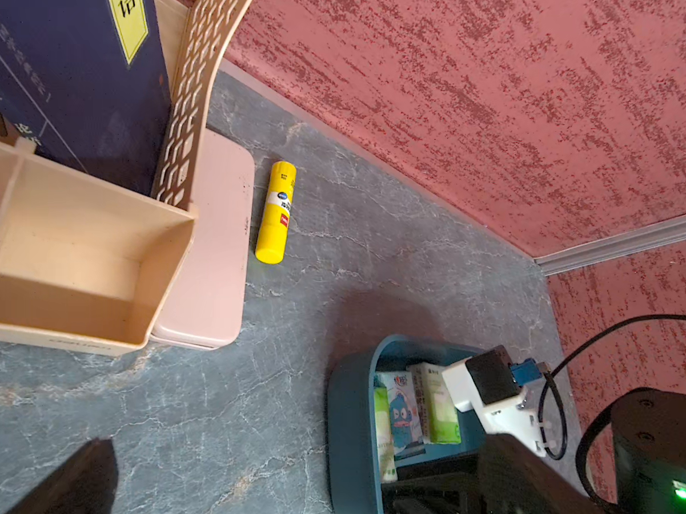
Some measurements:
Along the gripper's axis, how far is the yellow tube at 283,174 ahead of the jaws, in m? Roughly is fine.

Roughly 0.30 meters

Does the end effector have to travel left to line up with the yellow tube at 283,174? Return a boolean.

True

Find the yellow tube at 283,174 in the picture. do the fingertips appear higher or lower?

Lower

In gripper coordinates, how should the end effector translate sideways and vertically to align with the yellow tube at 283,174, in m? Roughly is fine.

Left: 0.02 meters / down: 0.03 meters

